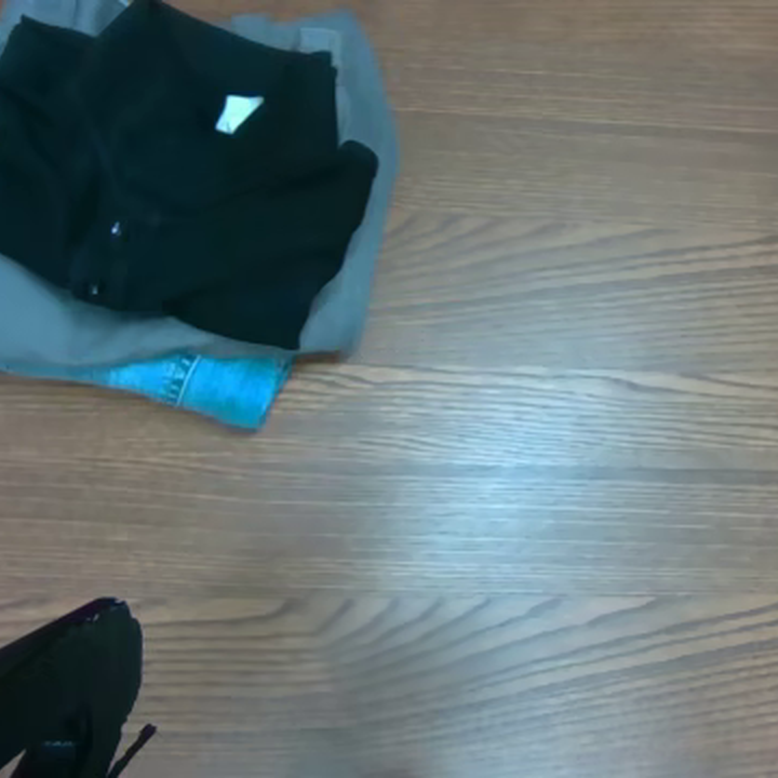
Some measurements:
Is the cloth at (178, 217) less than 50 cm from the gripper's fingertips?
Yes.
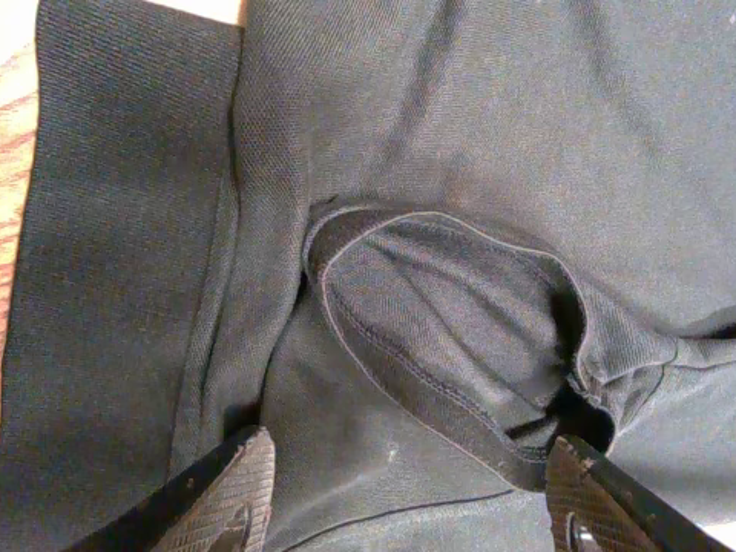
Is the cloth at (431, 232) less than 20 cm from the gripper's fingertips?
Yes.
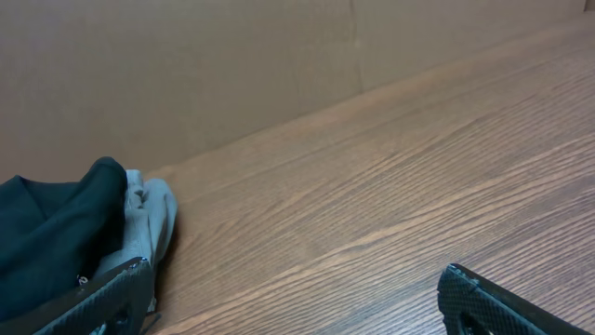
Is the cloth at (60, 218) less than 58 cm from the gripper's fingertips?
Yes.
